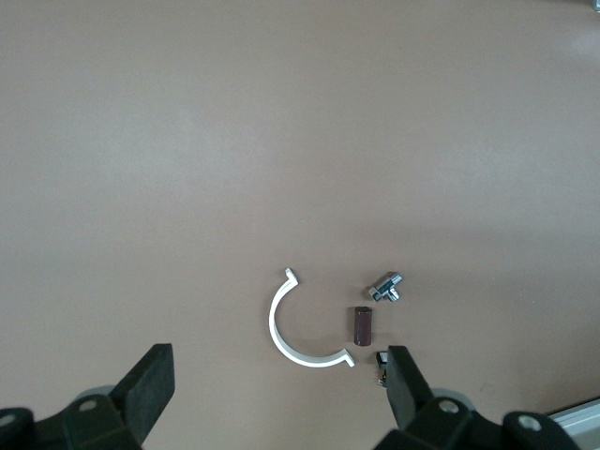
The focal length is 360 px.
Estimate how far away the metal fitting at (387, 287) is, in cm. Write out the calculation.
True size ≈ 4.1 cm
Edge pixels: (382, 281), (396, 300)
Size in pixels = √((396 - 382)² + (300 - 281)²) = 24 px
Distance from the camera = focal length × true size / size in pixels = 360 × 4.1 / 24 = 61.5 cm
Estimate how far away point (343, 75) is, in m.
0.58
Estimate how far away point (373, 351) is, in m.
0.64
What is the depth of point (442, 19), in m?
0.57
